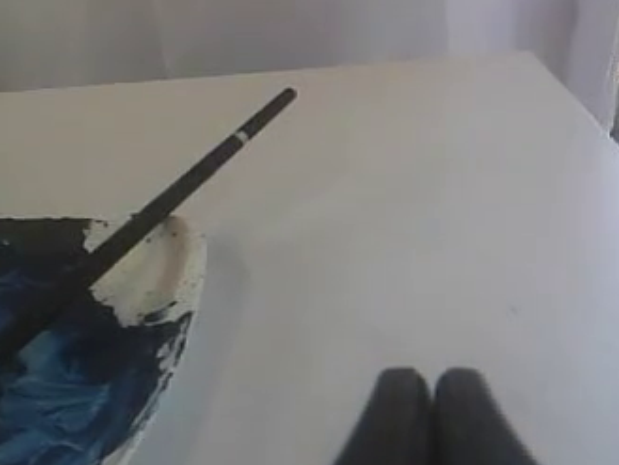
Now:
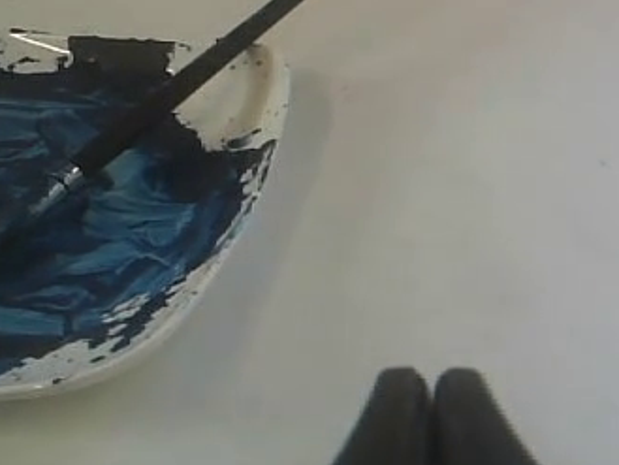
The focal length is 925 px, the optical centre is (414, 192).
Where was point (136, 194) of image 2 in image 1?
[51, 378]
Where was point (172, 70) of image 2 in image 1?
[88, 247]
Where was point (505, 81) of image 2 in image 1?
[415, 235]
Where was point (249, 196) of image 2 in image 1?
[165, 372]
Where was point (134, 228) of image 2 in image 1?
[48, 415]
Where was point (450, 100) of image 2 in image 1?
[363, 258]
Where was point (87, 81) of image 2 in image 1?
[1, 264]
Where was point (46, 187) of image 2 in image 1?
out of view
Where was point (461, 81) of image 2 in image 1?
[374, 238]
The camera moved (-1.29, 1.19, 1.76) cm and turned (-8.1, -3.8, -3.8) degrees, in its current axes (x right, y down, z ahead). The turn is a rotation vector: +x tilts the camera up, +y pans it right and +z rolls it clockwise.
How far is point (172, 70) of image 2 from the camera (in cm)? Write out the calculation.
Match in image 1: (88, 247)
Lens distortion: small
Corrected for the turn = (88, 247) rotated by (8.1, 3.8, 3.8) degrees = (156, 97)
Parallax in y = 97 − 70 = 27 px
Pixels from centre = 97 − 192 = -95 px
Depth = (focal length × move down − pixels from centre × move ahead) ÷ parallax = (925 × 1.19 − (-95) × 1.76) ÷ 27 = (1100.75 − (-167.2)) ÷ 27 = 1267.95 ÷ 27 = 47.0 cm
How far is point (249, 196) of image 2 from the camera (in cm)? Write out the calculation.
Match in image 1: (165, 372)
Lens distortion: small
Corrected for the turn = (165, 372) rotated by (8.1, 3.8, 3.8) degrees = (226, 223)
Parallax in y = 223 − 196 = 27 px
Pixels from centre = 223 − 192 = 31 px
Depth = (focal length × move down − pixels from centre × move ahead) ÷ parallax = (925 × 1.19 − 31 × 1.76) ÷ 27 = (1100.75 − 54.56) ÷ 27 = 1046.19 ÷ 27 = 38.7 cm
